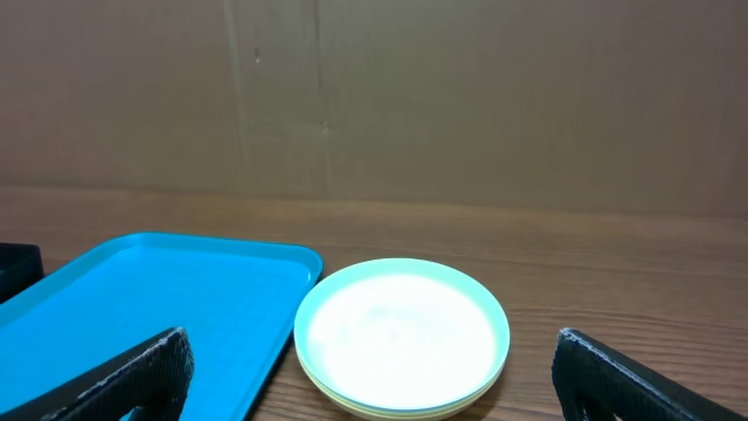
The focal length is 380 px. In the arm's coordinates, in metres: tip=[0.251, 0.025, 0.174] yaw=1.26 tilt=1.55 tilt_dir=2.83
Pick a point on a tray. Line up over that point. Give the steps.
Tray: pixel (154, 282)
Going straight down, the gripper lands: below the picture
Error right in the picture ≈ -0.254 m
Error up in the picture ≈ 0.282 m
Picture right, in the arm's axes = (cos(yaw), sin(yaw)) = (cos(1.26), sin(1.26)) = (0.306, 0.952)
Picture up, in the arm's axes = (-sin(yaw), cos(yaw)) = (-0.952, 0.306)
Move = error right × picture right + error up × picture up = -0.254 × (0.306, 0.952) + 0.282 × (-0.952, 0.306) = (-0.346, -0.156) m
Goal = tip + move = (0.251, 0.025) + (-0.346, -0.156) = (-0.095, -0.131) m
Length of the move = √((-0.346)² + (-0.156)²) = 0.380 m
Lined up already (within 0.02 m)? 0.380 ≥ 0.02, so no
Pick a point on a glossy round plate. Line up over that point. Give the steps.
Glossy round plate: pixel (401, 332)
Going straight down, the gripper lands: below the picture
Error right in the picture ≈ 0.024 m
Error up in the picture ≈ 0.190 m
Picture right, in the arm's axes = (cos(yaw), sin(yaw)) = (cos(1.26), sin(1.26)) = (0.306, 0.952)
Picture up, in the arm's axes = (-sin(yaw), cos(yaw)) = (-0.952, 0.306)
Move = error right × picture right + error up × picture up = 0.024 × (0.306, 0.952) + 0.190 × (-0.952, 0.306) = (-0.174, 0.081) m
Goal = tip + move = (0.251, 0.025) + (-0.174, 0.081) = (0.077, 0.106) m
Length of the move = √((-0.174)² + 0.081²) = 0.192 m
Lined up already (within 0.02 m)? 0.192 ≥ 0.02, so no
